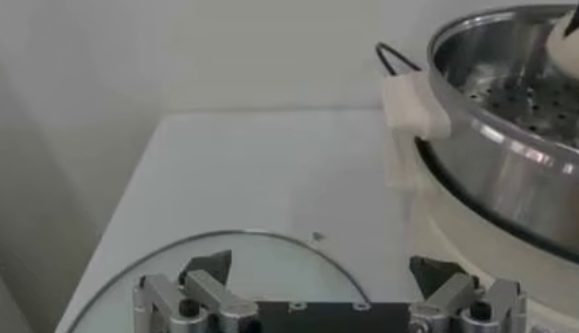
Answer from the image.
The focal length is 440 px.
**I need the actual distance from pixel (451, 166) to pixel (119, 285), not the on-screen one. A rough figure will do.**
It comes to 34 centimetres.

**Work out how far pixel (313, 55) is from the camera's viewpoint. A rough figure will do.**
66 centimetres.

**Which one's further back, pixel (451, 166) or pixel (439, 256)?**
It's pixel (439, 256).

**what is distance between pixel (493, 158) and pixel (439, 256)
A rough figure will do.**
roughly 13 centimetres

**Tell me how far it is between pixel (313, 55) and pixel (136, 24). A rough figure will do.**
26 centimetres

